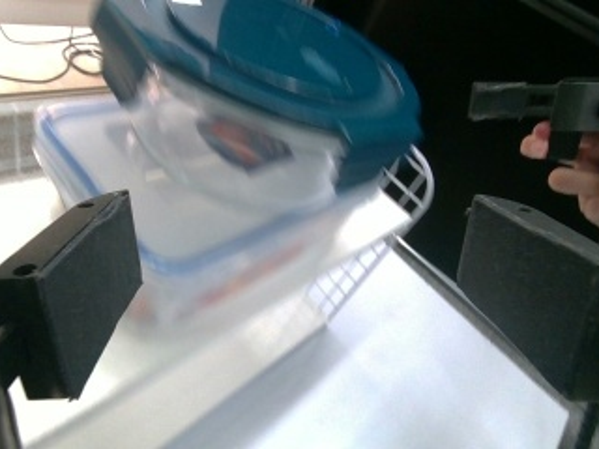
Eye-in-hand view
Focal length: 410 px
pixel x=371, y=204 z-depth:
388 millimeters
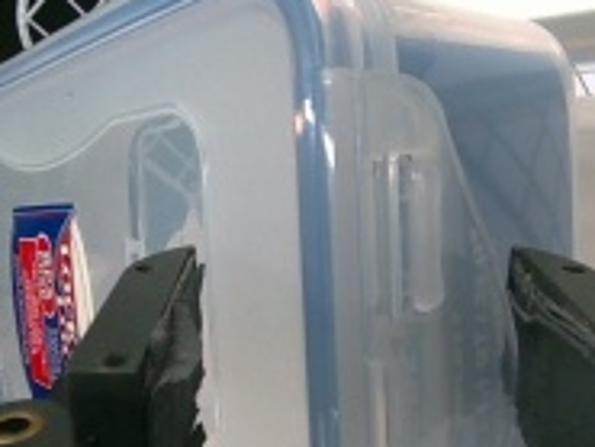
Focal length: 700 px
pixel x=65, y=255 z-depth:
187 millimeters
